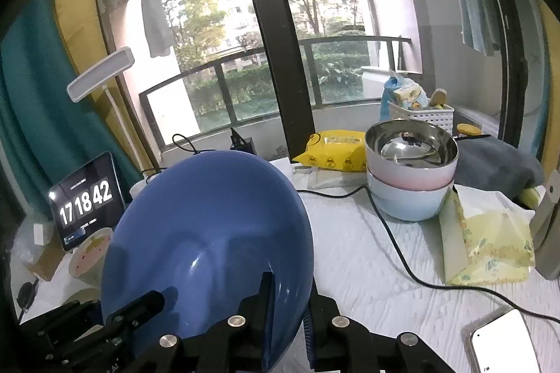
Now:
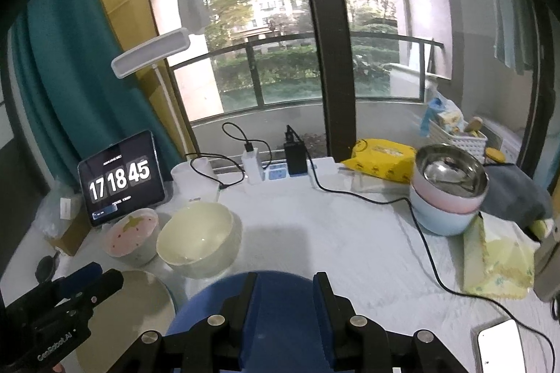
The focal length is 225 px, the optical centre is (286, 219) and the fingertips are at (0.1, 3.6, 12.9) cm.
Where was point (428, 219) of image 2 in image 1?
[391, 203]
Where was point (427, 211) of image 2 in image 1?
[388, 194]
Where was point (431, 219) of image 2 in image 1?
[394, 203]
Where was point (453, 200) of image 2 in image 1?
[416, 175]
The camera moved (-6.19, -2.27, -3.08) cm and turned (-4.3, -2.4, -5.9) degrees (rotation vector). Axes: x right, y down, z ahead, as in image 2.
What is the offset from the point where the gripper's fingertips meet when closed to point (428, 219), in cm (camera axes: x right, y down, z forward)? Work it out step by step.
Same point in image 1: (391, 203)
Lens distortion: too large to triangulate
Depth ≈ 26.5 cm
Right of the camera ≈ 19.5 cm
Down from the camera ≈ 0.0 cm
From the fingertips = (right, down, depth) - fingertips = (19.5, 0.0, 26.5) - (0.1, 3.6, 12.9) = (19.4, -3.6, 13.6) cm
Between the fingers? no
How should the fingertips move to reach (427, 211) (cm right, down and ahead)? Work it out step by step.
Same point in image 1: (388, 194)
Lens distortion: too large to triangulate
Depth ≈ 26.0 cm
Right of the camera ≈ 19.0 cm
Down from the camera ≈ -1.1 cm
From the fingertips = (right, down, depth) - fingertips = (19.0, -1.1, 26.0) - (0.1, 3.6, 12.9) = (18.9, -4.7, 13.1) cm
Between the fingers? no
